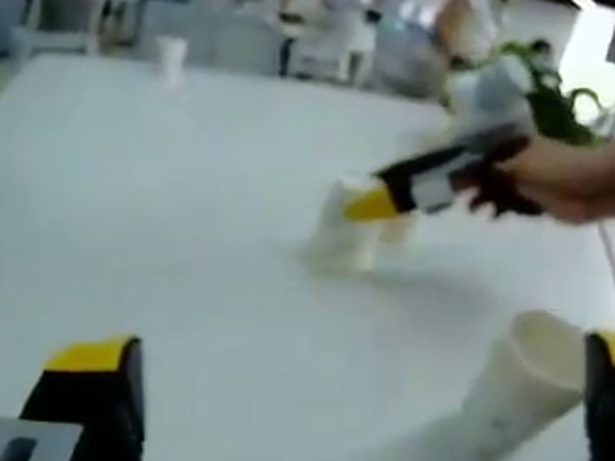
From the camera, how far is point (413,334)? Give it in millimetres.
350 millimeters
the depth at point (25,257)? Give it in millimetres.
298 millimeters
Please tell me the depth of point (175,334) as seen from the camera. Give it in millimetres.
292 millimeters
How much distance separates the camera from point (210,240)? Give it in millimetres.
402 millimeters
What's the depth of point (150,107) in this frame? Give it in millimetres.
683 millimeters
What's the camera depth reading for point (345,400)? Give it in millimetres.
276 millimeters
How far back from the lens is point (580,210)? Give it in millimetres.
281 millimeters
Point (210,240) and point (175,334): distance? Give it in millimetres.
131 millimeters
